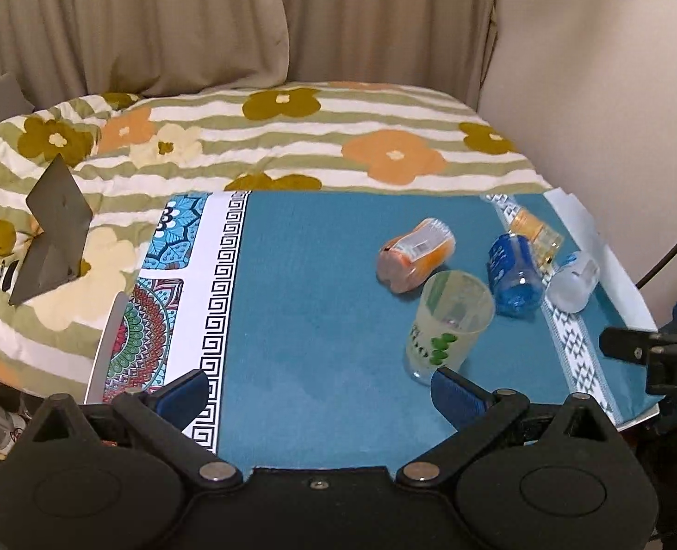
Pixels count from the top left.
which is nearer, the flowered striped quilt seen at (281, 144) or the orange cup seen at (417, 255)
The orange cup, I think.
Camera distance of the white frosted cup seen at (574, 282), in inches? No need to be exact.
Somewhere near 14 in.
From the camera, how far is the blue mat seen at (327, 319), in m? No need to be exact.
Depth: 0.38 m.
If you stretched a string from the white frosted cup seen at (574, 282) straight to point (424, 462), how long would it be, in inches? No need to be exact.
About 17 in, straight-line.
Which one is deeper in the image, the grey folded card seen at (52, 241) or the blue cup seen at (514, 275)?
Probably the grey folded card.
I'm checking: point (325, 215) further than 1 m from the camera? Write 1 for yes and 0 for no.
0
